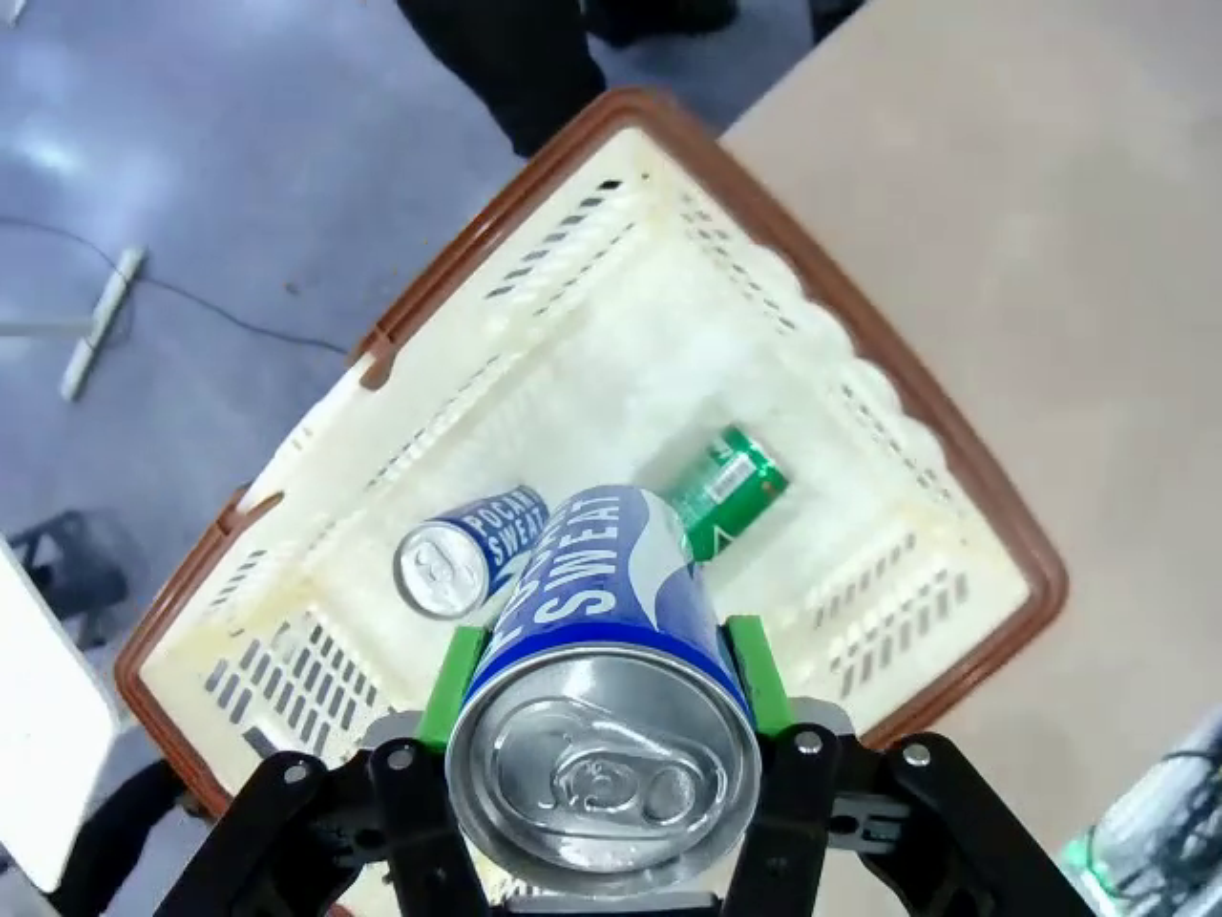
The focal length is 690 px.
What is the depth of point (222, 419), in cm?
144.7
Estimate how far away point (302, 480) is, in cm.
29.2
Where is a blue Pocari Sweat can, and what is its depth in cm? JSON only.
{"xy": [455, 558], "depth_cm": 32.9}
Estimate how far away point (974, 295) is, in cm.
39.4
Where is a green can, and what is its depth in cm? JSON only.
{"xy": [722, 491], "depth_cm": 38.2}
